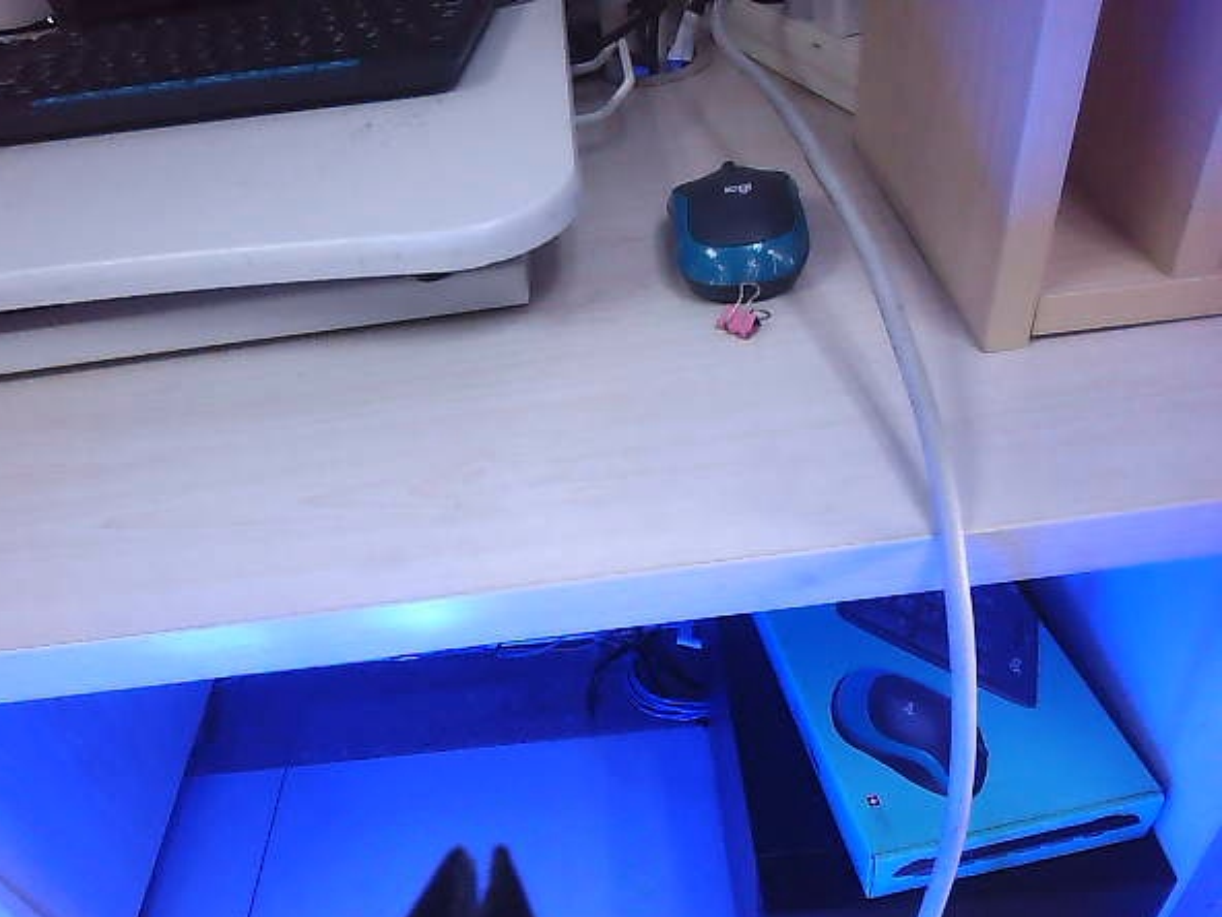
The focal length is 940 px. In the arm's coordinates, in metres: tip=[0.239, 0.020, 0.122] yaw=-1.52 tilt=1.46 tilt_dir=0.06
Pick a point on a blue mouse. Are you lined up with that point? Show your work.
Blue mouse: at (742, 230)
Going straight down, the gripper lands: below the picture
Offset right in the picture ~ 0.062 m
Offset up in the picture ~ 0.314 m
Picture right, in the arm's axes = (cos(yaw), sin(yaw)) = (cos(-1.52), sin(-1.52)) = (0.051, -0.999)
Picture up, in the arm's axes = (-sin(yaw), cos(yaw)) = (0.999, 0.051)
Move = offset right * picture right + offset up * picture up = 0.062 * (0.051, -0.999) + 0.314 * (0.999, 0.051) = (0.317, -0.046) m
New position = tip + move = (0.239, 0.020) + (0.317, -0.046) = (0.556, -0.026) m
Length of the move = sqrt(0.317**2 + (-0.046)**2) = 0.320 m
Lined up (within 0.02 m)? 0.320 >= 0.02, so no
